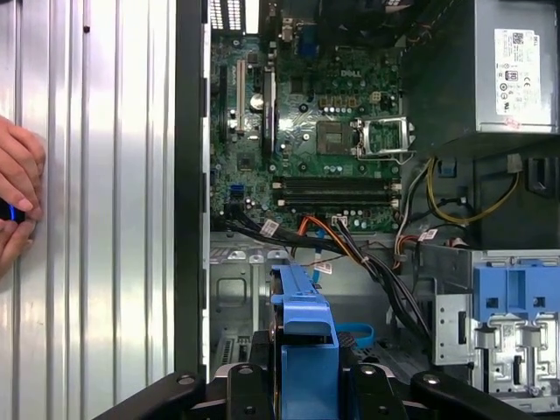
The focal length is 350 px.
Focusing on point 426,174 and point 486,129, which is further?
point 426,174

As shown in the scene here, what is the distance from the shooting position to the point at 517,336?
0.302 meters

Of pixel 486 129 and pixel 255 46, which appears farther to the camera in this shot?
pixel 255 46

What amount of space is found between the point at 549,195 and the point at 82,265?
511mm

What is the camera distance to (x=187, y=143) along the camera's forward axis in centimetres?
26.9

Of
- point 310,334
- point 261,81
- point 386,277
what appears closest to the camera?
point 310,334

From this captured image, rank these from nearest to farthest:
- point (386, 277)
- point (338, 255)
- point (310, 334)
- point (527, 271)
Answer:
point (310, 334)
point (527, 271)
point (386, 277)
point (338, 255)

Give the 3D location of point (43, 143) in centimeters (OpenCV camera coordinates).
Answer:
(-29.3, -8.7, 42.9)

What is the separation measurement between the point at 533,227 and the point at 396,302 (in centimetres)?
16.4

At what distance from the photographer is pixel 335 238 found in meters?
0.385

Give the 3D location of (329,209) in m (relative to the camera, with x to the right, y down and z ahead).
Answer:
(0.063, -0.005, 0.429)

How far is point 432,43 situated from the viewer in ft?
1.241

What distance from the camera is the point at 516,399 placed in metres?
0.302

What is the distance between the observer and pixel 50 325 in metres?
0.426

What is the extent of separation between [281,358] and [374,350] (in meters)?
0.357

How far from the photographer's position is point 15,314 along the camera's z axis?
1.389 feet

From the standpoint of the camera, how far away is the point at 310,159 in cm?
43.7

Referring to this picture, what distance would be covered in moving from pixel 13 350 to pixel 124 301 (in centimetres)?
14.6

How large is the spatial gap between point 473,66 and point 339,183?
0.185 meters

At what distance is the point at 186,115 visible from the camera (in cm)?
26.9

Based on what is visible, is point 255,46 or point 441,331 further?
point 255,46

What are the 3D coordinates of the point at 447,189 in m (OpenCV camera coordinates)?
(0.226, -0.033, 0.460)

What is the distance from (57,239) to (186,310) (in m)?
0.264
